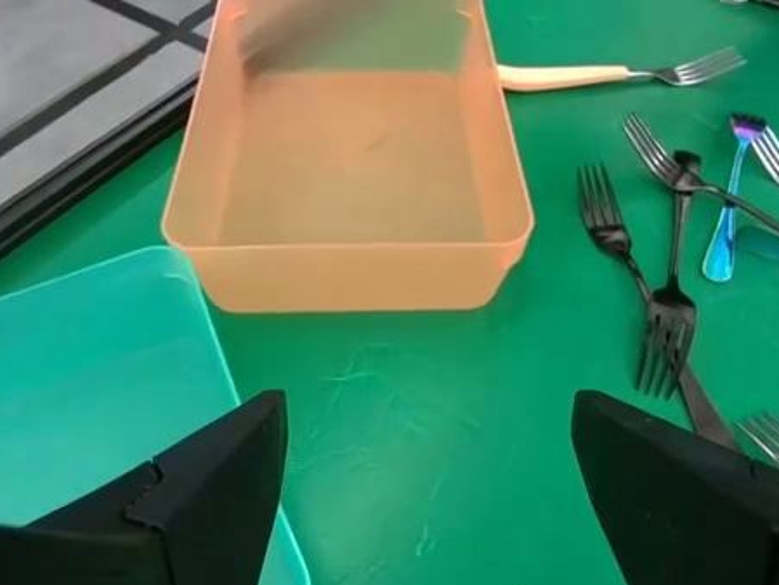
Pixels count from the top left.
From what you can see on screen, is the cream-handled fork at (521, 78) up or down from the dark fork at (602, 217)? up
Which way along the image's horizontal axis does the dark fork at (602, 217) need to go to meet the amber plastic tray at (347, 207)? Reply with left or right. left
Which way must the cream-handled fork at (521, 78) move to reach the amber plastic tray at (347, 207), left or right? left
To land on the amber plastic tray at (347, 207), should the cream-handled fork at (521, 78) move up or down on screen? down
